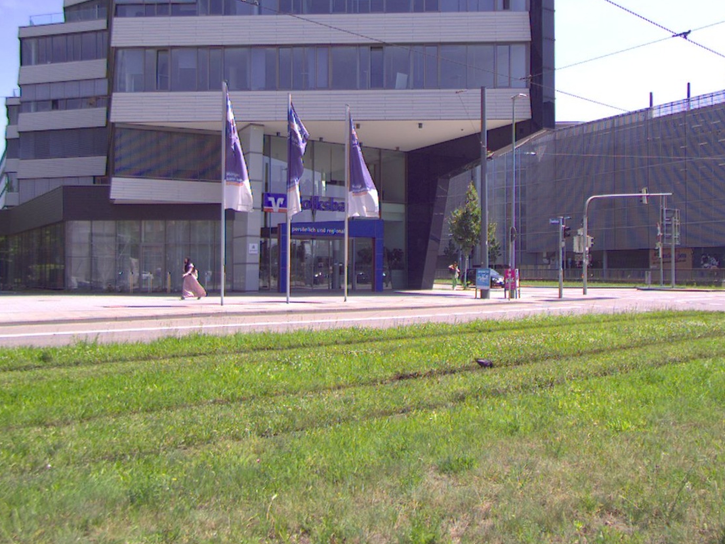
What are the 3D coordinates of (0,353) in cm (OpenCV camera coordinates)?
(-530, 115, 933)

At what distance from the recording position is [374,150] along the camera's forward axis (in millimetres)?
39997

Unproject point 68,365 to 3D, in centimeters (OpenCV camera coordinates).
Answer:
(-401, 122, 871)

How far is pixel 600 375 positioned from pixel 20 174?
176ft

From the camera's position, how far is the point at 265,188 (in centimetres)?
3502

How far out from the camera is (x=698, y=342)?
37.5ft

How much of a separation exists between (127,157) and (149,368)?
27113 mm

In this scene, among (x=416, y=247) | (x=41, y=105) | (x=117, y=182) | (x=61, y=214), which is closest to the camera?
(x=117, y=182)

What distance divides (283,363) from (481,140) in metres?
21.7

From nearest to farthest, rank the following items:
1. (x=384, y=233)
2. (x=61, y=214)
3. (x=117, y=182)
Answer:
(x=117, y=182)
(x=61, y=214)
(x=384, y=233)

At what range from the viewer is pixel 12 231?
4622 cm

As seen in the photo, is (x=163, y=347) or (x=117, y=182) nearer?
(x=163, y=347)

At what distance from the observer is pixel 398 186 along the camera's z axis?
135 ft

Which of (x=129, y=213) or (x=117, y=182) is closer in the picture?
(x=117, y=182)

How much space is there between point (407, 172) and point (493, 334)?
1098 inches

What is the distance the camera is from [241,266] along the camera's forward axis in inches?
1295

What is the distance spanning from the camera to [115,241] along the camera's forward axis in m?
35.0

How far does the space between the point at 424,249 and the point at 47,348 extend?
3039cm

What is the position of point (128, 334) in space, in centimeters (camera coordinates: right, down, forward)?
(-470, 121, 1289)

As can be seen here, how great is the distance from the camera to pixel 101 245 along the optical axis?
35.0 meters

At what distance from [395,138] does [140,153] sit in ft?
46.7

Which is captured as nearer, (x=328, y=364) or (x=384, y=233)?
(x=328, y=364)

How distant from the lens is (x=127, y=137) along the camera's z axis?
32.3 metres
